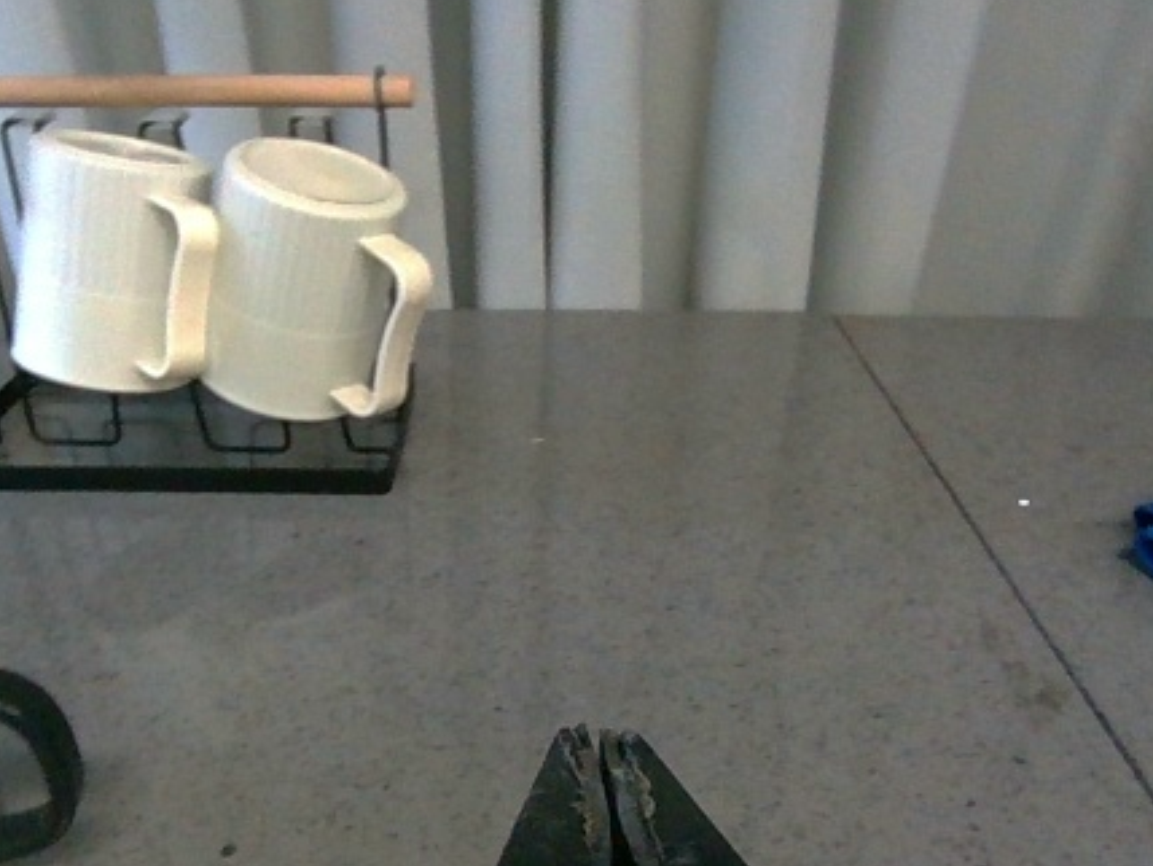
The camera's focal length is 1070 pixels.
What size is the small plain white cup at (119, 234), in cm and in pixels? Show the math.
Real span ≈ 11.3 cm
Endpoints: (104, 391), (129, 139)
Span in the image = √((129 − 104)² + (391 − 139)²) = 253 px
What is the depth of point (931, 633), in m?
0.405
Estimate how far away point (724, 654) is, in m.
0.395
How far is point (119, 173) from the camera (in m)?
0.418
